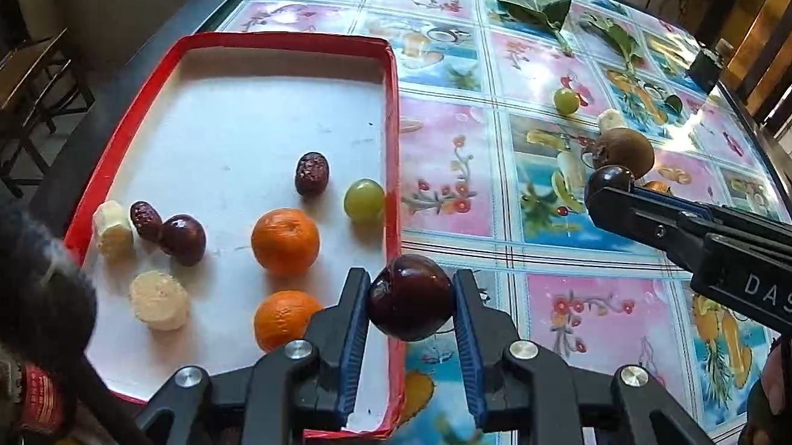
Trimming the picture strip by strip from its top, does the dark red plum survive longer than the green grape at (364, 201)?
yes
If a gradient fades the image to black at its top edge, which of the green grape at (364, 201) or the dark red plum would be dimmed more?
the green grape
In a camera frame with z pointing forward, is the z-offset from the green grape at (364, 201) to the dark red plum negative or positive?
negative
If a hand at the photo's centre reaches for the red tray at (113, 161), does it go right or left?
left
